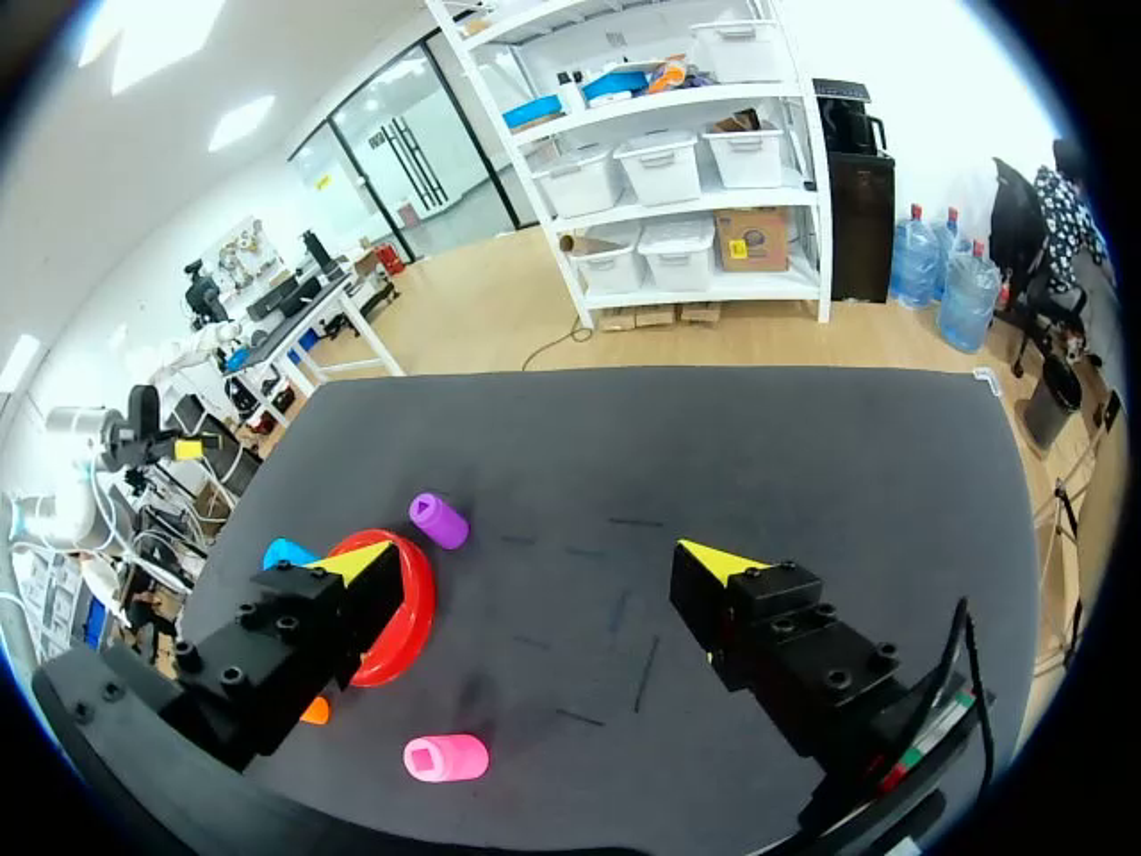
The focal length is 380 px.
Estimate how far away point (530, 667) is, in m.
0.241
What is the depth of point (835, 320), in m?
1.144
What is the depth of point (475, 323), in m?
2.264
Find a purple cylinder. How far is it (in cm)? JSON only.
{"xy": [430, 512], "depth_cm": 31.2}
